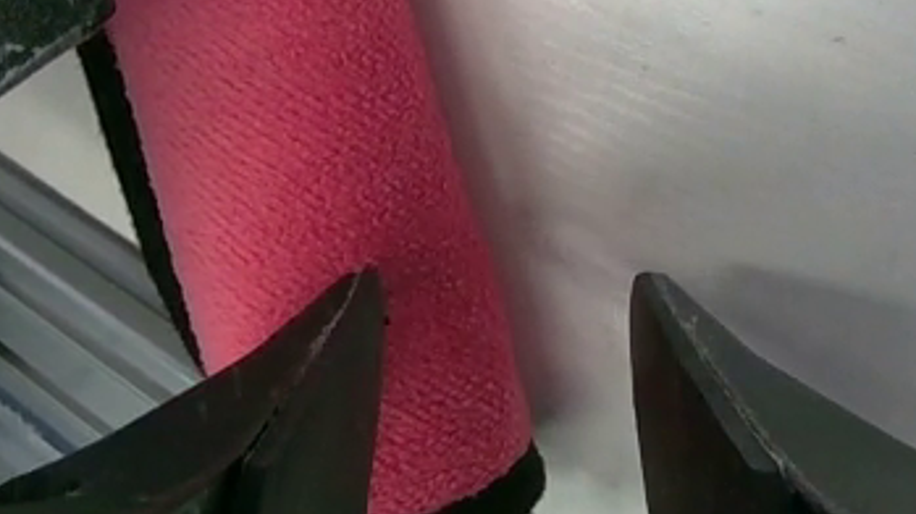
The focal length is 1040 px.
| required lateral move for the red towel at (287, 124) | Left |
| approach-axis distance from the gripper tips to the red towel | 2.2 cm |
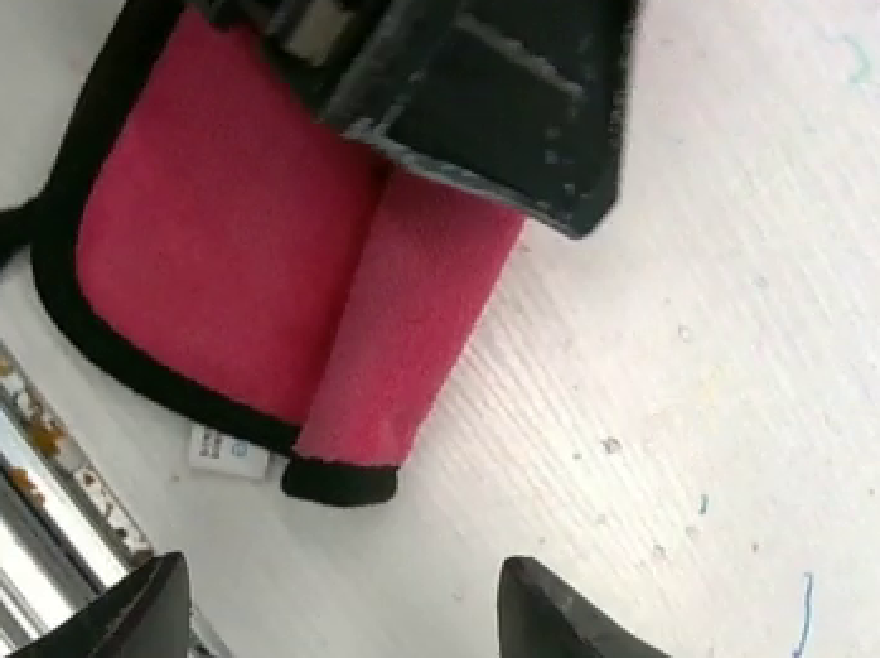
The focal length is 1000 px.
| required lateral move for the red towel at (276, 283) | Left |
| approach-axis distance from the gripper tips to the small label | 8.4 cm |
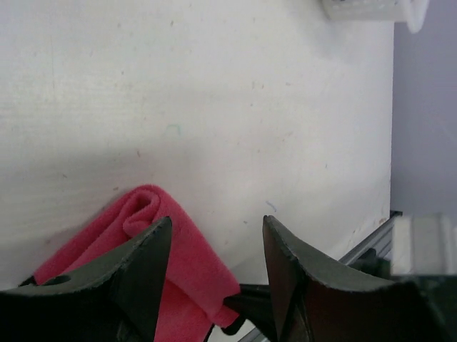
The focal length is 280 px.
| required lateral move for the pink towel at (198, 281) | Left |
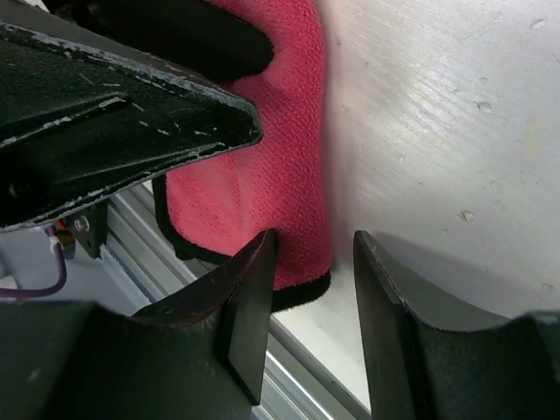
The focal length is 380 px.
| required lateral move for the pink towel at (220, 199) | Left |
